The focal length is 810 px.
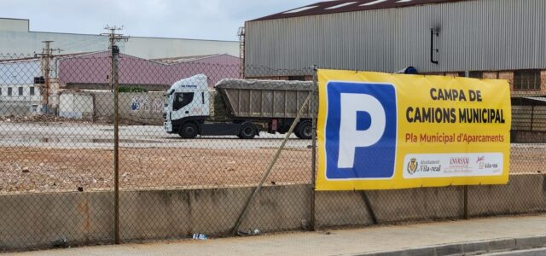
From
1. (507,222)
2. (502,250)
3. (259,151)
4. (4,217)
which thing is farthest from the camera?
(259,151)

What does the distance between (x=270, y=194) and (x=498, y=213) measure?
478cm

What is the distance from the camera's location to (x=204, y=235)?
11.2 metres

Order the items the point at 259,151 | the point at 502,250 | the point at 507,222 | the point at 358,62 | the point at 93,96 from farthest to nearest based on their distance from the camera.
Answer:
the point at 358,62 > the point at 93,96 > the point at 259,151 > the point at 507,222 > the point at 502,250

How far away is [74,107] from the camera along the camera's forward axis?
39344mm

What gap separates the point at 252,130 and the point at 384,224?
29.6 metres

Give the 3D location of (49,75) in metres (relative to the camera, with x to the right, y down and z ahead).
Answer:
(-18.42, -4.33, 66.75)

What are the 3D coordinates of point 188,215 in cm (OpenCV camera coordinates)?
(-115, 120, 1111)

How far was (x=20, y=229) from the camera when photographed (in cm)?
980

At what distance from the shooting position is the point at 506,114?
13945 mm

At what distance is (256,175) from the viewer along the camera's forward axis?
699 inches

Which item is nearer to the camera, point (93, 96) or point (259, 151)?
point (259, 151)

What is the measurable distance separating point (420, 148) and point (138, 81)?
215 ft

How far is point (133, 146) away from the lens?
2822cm

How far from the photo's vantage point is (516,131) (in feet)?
144

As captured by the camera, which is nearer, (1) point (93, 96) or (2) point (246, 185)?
(2) point (246, 185)

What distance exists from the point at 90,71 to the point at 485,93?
64709mm

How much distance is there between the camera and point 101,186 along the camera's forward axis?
14.5 meters

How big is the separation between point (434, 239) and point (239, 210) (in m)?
2.83

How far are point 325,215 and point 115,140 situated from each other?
357cm

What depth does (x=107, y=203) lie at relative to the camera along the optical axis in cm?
1049

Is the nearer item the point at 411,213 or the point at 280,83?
the point at 411,213

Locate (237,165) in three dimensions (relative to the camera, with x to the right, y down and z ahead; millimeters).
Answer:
(-920, 964, 21016)
